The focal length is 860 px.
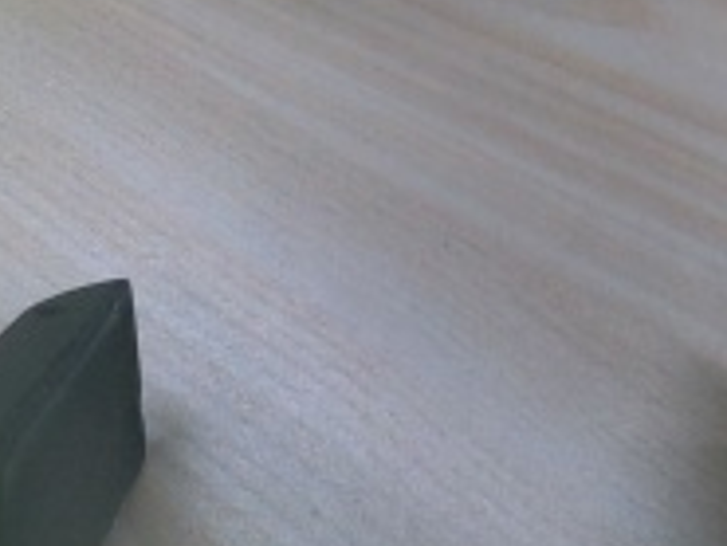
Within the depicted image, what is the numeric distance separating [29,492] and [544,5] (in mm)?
112

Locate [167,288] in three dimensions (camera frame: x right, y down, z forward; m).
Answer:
(-0.027, 0.002, 0.117)

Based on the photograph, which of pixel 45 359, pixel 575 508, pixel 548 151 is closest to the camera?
pixel 45 359

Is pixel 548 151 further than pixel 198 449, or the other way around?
pixel 548 151

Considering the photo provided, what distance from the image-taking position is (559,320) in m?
0.113

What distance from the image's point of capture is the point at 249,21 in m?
0.141

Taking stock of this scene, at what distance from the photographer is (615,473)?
0.337ft

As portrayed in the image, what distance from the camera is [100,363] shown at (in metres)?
0.081

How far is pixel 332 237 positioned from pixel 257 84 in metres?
0.031

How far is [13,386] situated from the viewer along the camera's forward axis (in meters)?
0.069

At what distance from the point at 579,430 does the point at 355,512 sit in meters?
0.029

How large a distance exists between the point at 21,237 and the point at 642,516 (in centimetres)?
9.1

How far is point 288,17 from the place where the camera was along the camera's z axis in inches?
5.55

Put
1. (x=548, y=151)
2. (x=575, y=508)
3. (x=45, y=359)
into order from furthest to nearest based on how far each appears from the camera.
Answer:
(x=548, y=151) → (x=575, y=508) → (x=45, y=359)

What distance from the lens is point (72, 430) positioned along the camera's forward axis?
0.242ft

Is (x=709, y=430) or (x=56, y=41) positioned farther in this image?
(x=56, y=41)

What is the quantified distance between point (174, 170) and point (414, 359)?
4.6 centimetres

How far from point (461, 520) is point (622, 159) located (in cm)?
5.9

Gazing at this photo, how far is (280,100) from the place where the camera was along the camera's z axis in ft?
0.435

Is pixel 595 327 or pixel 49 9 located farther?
pixel 49 9

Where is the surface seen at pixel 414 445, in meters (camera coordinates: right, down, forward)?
(0.006, 0.021, 0.105)

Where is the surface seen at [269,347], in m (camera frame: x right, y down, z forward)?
(-0.012, 0.010, 0.112)

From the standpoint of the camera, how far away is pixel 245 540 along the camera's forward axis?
0.100 m
